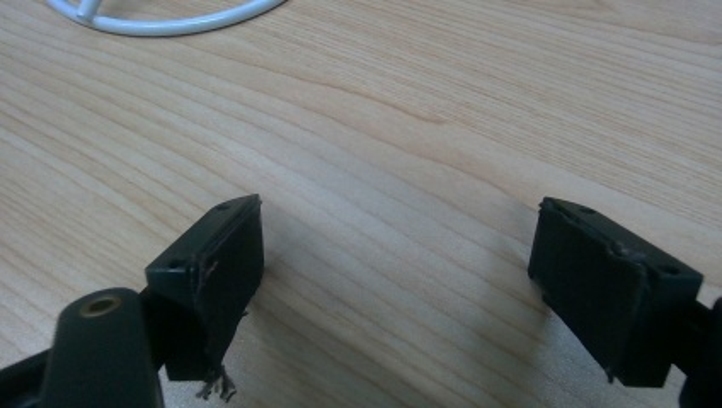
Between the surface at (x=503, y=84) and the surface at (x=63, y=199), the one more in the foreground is the surface at (x=63, y=199).
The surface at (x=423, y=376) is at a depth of 0.094m.
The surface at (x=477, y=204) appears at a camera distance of 0.118m.
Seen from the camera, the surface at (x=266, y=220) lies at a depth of 0.115m.
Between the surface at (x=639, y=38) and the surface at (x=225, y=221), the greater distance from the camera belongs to the surface at (x=639, y=38).
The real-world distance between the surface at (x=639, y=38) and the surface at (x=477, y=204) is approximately 0.115m.
